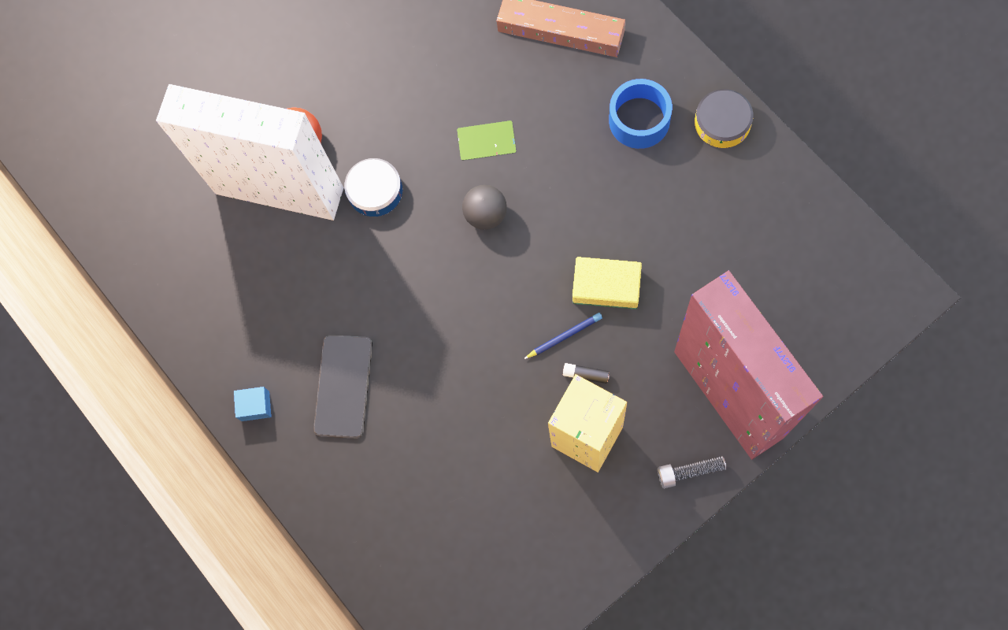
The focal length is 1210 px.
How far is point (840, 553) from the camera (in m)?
2.520
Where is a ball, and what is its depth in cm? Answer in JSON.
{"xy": [484, 207], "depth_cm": 177.2}
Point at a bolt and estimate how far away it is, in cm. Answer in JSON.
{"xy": [688, 471], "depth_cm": 169.3}
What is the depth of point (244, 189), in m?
1.811
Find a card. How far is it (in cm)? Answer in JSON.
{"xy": [486, 140], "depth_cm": 186.8}
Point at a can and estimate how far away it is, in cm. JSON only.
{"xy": [724, 118], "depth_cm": 181.6}
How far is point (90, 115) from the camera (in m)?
1.924
